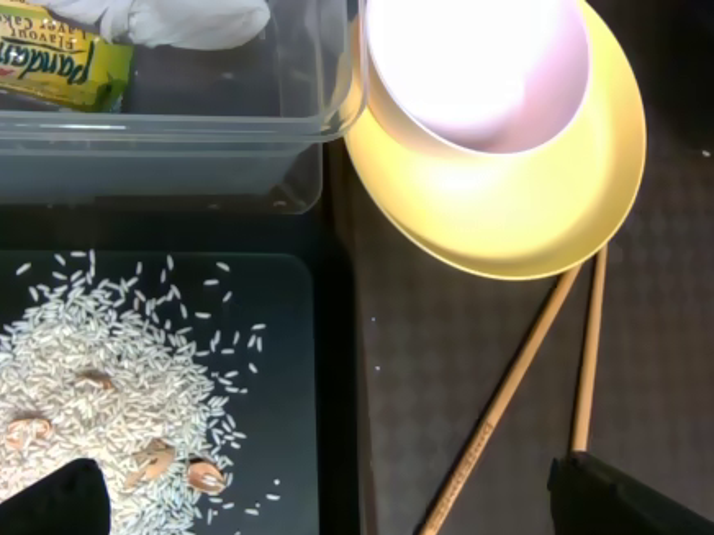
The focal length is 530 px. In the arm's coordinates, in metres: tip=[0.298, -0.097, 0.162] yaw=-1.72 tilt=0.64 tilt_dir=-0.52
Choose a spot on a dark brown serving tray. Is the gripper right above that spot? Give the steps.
Dark brown serving tray: pixel (698, 360)
Where the gripper would land: (233, 409)
Offset right in the image ≈ 0.280 m
Offset up in the image ≈ 0.026 m
Image right, in the arm's axes = (cos(yaw), sin(yaw)) = (cos(-1.72), sin(-1.72)) = (-0.149, -0.989)
Image up, in the arm's axes = (-sin(yaw), cos(yaw)) = (0.989, -0.149)
Move = offset right × image right + offset up × image up = 0.280 × (-0.149, -0.989) + 0.026 × (0.989, -0.149) = (-0.016, -0.281) m
New position = tip + move = (0.298, -0.097) + (-0.016, -0.281) = (0.282, -0.378) m
Length of the move = √((-0.016)² + (-0.281)²) = 0.281 m
Lined up (within 0.02 m)? 0.281 ≥ 0.02, so no
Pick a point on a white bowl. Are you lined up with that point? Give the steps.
White bowl: pixel (477, 59)
Where the gripper would land: (233, 409)
Offset right in the image ≈ 0.132 m
Offset up in the image ≈ 0.198 m
Image right, in the arm's axes = (cos(yaw), sin(yaw)) = (cos(-1.72), sin(-1.72)) = (-0.149, -0.989)
Image up, in the arm's axes = (-sin(yaw), cos(yaw)) = (0.989, -0.149)
Move = offset right × image right + offset up × image up = 0.132 × (-0.149, -0.989) + 0.198 × (0.989, -0.149) = (0.176, -0.160) m
New position = tip + move = (0.298, -0.097) + (0.176, -0.160) = (0.474, -0.257) m
Length of the move = √(0.176² + (-0.160)²) = 0.238 m
Lined up (within 0.02 m)? 0.238 ≥ 0.02, so no
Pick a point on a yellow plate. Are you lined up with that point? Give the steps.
Yellow plate: pixel (516, 213)
Where the gripper would land: (233, 409)
Offset right in the image ≈ 0.153 m
Offset up in the image ≈ 0.107 m
Image right, in the arm's axes = (cos(yaw), sin(yaw)) = (cos(-1.72), sin(-1.72)) = (-0.149, -0.989)
Image up, in the arm's axes = (-sin(yaw), cos(yaw)) = (0.989, -0.149)
Move = offset right × image right + offset up × image up = 0.153 × (-0.149, -0.989) + 0.107 × (0.989, -0.149) = (0.083, -0.167) m
New position = tip + move = (0.298, -0.097) + (0.083, -0.167) = (0.381, -0.264) m
Length of the move = √(0.083² + (-0.167)²) = 0.186 m
Lined up (within 0.02 m)? 0.186 ≥ 0.02, so no
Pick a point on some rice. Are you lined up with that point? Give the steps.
Rice: pixel (4, 467)
Where the gripper would land: (233, 409)
Offset right in the image ≈ -0.098 m
Offset up in the image ≈ -0.023 m
Image right, in the arm's axes = (cos(yaw), sin(yaw)) = (cos(-1.72), sin(-1.72)) = (-0.149, -0.989)
Image up, in the arm's axes = (-sin(yaw), cos(yaw)) = (0.989, -0.149)
Move = offset right × image right + offset up × image up = -0.098 × (-0.149, -0.989) + (-0.023) × (0.989, -0.149) = (-0.008, 0.100) m
New position = tip + move = (0.298, -0.097) + (-0.008, 0.100) = (0.290, 0.003) m
Length of the move = √((-0.008)² + 0.100²) = 0.100 m
Lined up (within 0.02 m)? 0.100 ≥ 0.02, so no
